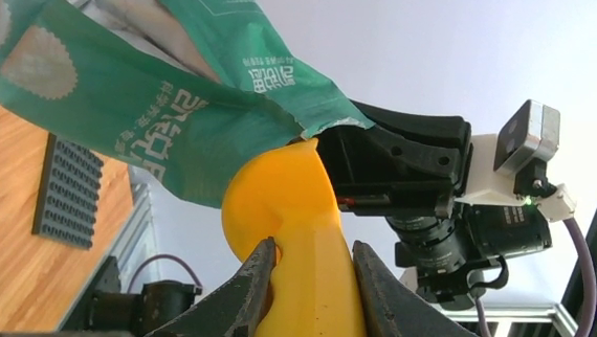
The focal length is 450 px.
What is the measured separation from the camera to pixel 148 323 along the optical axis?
597mm

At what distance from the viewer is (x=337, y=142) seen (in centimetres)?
31.7

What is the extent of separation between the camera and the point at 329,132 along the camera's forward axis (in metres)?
0.318

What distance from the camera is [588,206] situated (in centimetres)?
90.5

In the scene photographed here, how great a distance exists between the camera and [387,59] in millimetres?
796

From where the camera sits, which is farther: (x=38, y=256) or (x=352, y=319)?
(x=38, y=256)

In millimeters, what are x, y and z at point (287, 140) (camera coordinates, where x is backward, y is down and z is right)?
(-189, -11, -4)

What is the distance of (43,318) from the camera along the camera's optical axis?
517mm

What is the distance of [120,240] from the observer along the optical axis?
0.760 meters

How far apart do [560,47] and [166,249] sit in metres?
0.855

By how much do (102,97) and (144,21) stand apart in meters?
0.048

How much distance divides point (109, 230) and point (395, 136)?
55.1 centimetres

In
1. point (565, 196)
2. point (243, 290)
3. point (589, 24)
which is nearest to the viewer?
point (243, 290)

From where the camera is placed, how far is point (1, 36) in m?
0.240

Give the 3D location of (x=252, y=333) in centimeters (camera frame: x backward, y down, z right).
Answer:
(-7.9, 2.9, -0.8)

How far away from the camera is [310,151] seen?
176 millimetres

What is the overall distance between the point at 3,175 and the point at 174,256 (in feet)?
1.806

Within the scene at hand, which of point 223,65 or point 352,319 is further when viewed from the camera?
point 223,65

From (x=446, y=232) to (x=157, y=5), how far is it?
265mm

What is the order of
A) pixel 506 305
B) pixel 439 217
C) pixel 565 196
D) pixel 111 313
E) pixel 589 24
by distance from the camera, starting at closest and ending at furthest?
pixel 565 196
pixel 439 217
pixel 111 313
pixel 589 24
pixel 506 305

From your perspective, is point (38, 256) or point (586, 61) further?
point (586, 61)

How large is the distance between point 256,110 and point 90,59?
9.6cm

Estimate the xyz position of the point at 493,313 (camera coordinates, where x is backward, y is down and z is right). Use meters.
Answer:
(-1.004, 0.335, 0.451)
